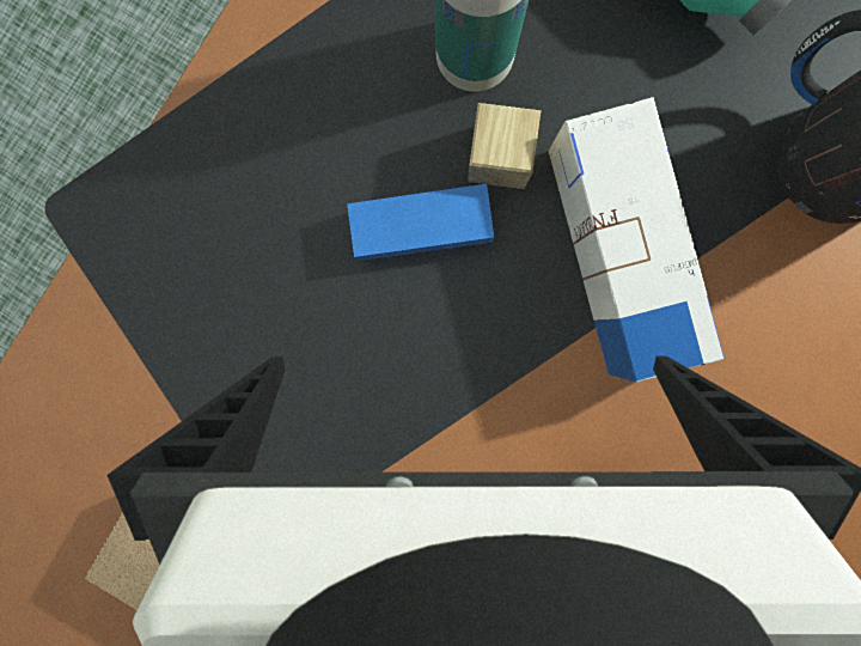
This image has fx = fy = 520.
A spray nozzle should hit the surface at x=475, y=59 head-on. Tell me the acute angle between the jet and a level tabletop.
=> 0 deg
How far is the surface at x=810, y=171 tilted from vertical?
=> 3 deg
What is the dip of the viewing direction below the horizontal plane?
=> 88 deg
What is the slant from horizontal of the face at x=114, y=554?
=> 0 deg
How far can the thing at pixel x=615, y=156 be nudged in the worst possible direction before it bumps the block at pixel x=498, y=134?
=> 0.5 inches
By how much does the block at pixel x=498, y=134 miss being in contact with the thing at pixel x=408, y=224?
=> 0.2 inches
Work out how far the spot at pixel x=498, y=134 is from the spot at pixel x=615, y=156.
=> 2.7 inches
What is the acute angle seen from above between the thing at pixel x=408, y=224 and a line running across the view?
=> 8 deg
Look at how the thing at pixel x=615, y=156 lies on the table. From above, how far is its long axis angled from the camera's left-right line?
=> 75 deg
